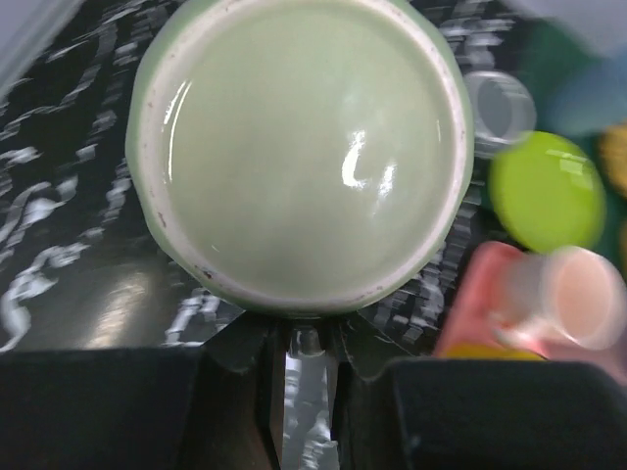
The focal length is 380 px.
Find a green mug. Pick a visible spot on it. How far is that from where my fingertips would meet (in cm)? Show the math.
Where the fingertips would meet: at (310, 288), depth: about 14.9 cm
Green mug: at (299, 136), depth: about 8.8 cm
Ahead = object depth - fingertip depth = 8.8 - 14.9 = -6.1 cm
Right of the fingertips: about -0.2 cm
Down from the fingertips: about -4.3 cm
Total distance = sqrt(ahead^2 + right^2 + down^2) = sqrt((-6.1)^2 + (-0.2)^2 + (-4.3)^2) = 7.5 cm
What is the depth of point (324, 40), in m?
0.083
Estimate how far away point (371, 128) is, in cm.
9.0
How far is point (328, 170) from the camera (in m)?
0.090
